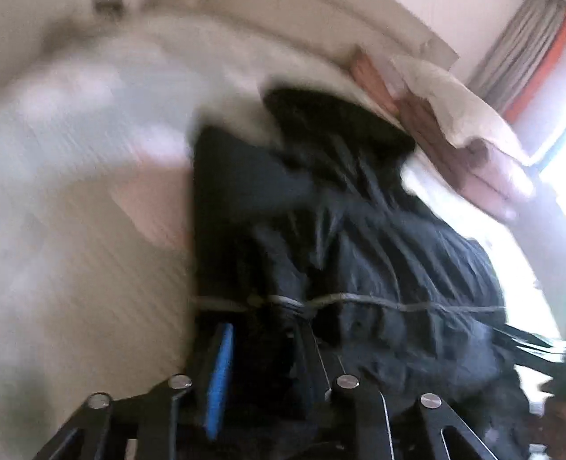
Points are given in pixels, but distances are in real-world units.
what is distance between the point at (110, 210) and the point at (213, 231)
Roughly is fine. 92 millimetres.
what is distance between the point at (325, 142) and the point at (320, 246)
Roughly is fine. 212 millimetres.
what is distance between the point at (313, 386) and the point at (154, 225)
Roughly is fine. 171 millimetres.
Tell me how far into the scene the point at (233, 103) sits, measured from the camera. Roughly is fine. 403 millimetres.
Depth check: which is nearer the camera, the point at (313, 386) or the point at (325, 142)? The point at (313, 386).
